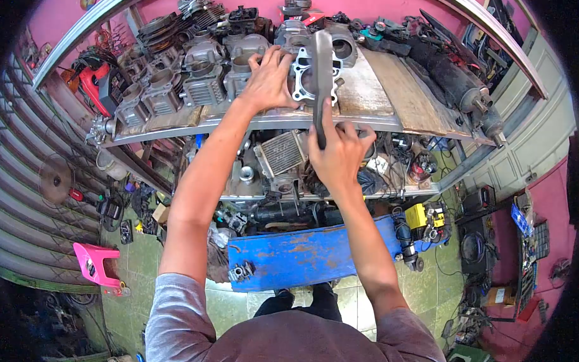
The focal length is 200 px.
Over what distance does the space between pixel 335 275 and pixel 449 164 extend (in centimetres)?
173.6

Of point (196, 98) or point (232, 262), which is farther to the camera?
point (232, 262)

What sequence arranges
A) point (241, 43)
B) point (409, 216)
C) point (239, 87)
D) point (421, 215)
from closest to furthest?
point (239, 87) → point (241, 43) → point (421, 215) → point (409, 216)

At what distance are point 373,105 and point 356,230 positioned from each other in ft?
1.034

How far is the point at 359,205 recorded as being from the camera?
32.3 cm

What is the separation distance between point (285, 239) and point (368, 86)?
733mm

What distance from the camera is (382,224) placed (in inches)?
36.28

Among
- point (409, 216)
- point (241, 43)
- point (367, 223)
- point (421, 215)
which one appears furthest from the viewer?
point (409, 216)

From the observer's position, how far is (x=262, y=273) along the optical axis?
83.0 centimetres

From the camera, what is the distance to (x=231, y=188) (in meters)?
0.958

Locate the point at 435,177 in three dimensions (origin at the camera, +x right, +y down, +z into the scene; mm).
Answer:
(1423, -30, 1517)

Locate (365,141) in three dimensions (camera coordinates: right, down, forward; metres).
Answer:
(0.130, -0.067, 0.312)

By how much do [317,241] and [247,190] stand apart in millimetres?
431

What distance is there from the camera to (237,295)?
114.3cm

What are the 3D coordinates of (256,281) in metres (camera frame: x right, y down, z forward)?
(-0.151, 0.466, 0.816)

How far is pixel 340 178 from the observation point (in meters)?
0.314

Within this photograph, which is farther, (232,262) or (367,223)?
(232,262)

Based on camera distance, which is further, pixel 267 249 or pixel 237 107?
pixel 267 249

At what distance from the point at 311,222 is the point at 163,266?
111.4 cm

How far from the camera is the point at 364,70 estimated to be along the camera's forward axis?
1.685 feet

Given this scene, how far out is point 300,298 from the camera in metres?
1.176

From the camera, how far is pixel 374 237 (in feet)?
1.042

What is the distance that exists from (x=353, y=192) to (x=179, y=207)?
281 millimetres
